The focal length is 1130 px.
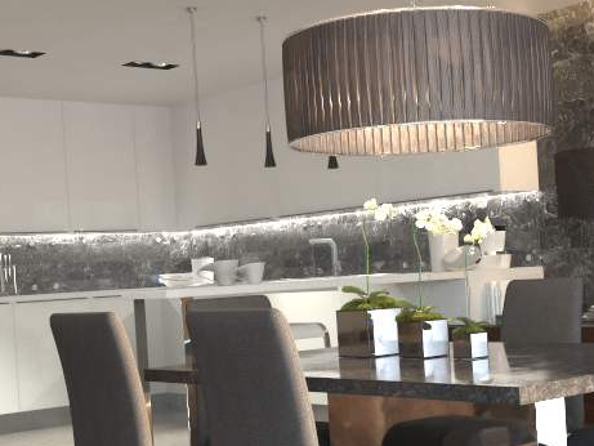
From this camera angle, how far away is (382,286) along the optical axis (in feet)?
23.3

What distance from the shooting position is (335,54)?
122 inches

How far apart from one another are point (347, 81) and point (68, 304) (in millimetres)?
6051

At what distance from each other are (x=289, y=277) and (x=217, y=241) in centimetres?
104

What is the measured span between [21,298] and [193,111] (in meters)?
2.09

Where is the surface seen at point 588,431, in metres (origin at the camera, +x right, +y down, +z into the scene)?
(0.92, 0.65, 3.48)

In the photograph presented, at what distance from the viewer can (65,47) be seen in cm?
715

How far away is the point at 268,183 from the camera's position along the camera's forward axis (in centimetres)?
863

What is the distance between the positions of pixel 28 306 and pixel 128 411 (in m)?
5.81

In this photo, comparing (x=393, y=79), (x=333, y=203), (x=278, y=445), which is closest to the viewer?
(x=278, y=445)

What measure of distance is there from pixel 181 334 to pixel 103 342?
6.07 metres

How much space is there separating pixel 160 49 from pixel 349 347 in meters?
4.17

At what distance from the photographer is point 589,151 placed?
19.4 ft

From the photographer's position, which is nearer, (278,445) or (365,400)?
(278,445)

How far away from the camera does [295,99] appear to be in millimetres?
3250

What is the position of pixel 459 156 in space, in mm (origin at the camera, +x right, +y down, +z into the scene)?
(1015, -413, 7044)

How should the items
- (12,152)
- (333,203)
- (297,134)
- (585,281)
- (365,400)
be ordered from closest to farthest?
(297,134) < (365,400) < (585,281) < (333,203) < (12,152)

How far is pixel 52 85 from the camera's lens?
333 inches

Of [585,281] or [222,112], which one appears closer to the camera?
[585,281]

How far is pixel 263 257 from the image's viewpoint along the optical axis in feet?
30.4

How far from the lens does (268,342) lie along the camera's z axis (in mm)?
2400

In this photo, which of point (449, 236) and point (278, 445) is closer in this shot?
point (278, 445)

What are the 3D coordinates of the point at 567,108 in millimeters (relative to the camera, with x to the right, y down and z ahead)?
(1639, -692, 6798)
